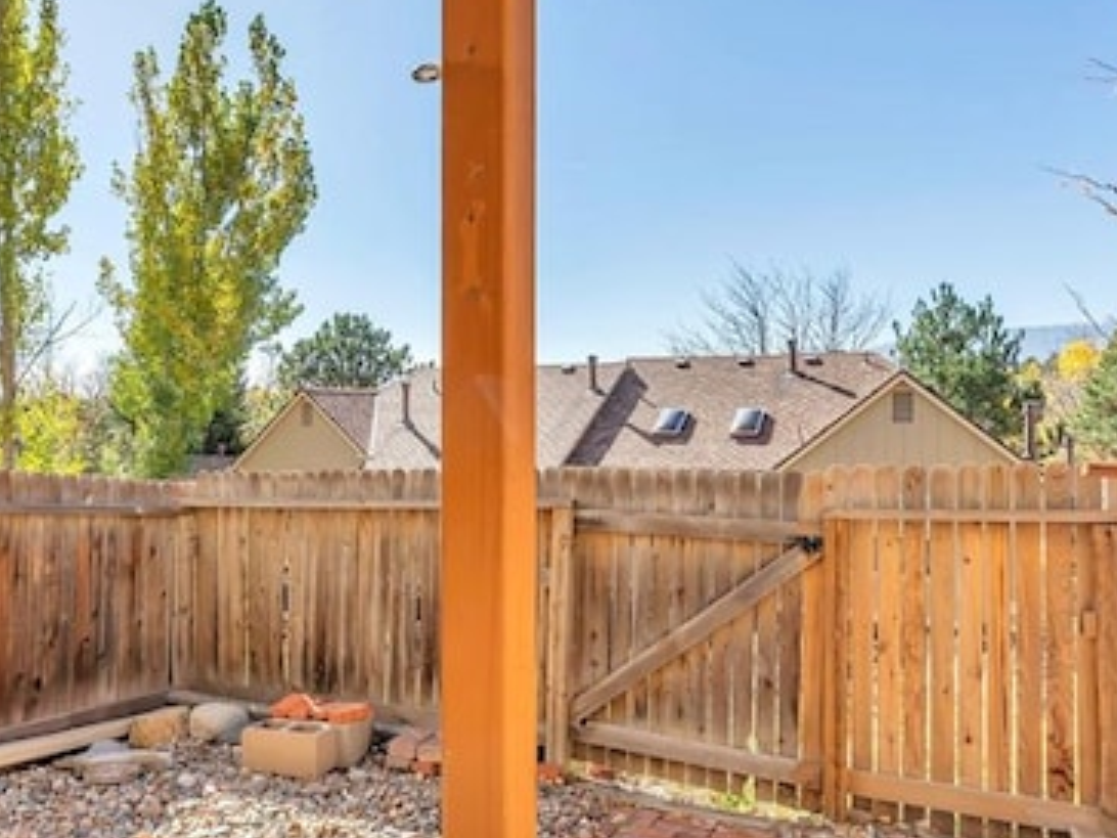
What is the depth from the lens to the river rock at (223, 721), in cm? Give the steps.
Edges: (187, 721), (249, 721)
True size across the view ~ 34.7 cm
Size in the image = 249 - 187 = 62 px
Focal length ~ 810 px
Distance from the camera = focal length * true size / size in the image = 810 * 34.7 / 62 = 453.3 cm
